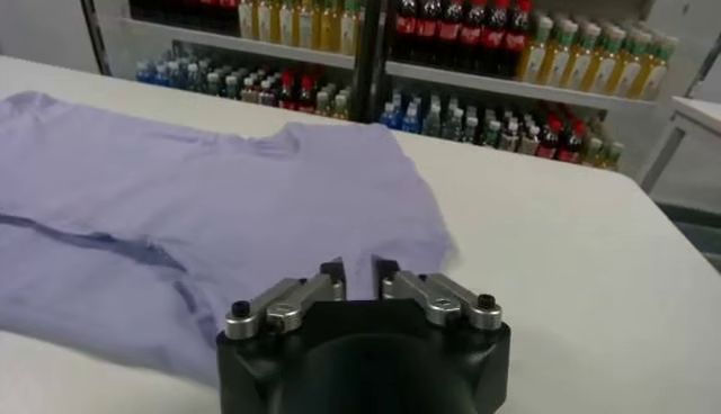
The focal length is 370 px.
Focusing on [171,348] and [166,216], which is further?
[166,216]

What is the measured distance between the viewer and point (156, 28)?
4.378 ft

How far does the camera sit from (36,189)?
345 millimetres

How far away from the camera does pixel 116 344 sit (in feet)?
0.746

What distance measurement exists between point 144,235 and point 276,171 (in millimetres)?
157

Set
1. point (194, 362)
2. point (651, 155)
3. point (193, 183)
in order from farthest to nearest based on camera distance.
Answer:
1. point (651, 155)
2. point (193, 183)
3. point (194, 362)

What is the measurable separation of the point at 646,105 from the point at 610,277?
117.3 centimetres

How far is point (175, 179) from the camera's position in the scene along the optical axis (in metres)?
0.388

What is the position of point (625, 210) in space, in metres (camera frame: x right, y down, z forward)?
(0.315, 0.000, 0.447)

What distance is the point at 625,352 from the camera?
27.1 centimetres

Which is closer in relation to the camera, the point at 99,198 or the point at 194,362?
the point at 194,362

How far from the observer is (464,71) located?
1250 millimetres

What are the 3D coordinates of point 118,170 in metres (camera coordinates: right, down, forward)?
(-0.258, -0.043, 0.390)

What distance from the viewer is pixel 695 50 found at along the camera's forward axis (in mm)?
1087

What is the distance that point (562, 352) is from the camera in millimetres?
265

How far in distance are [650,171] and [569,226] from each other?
97.1cm

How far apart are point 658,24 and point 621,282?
143.7 centimetres

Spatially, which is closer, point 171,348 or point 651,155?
point 171,348

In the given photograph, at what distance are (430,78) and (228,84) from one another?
0.762 meters

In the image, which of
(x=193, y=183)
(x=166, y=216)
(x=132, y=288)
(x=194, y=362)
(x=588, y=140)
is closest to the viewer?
(x=194, y=362)

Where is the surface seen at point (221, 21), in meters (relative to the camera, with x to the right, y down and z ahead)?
(-0.513, -0.679, 1.329)

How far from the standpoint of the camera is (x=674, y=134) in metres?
1.056

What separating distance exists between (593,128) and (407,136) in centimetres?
118.0
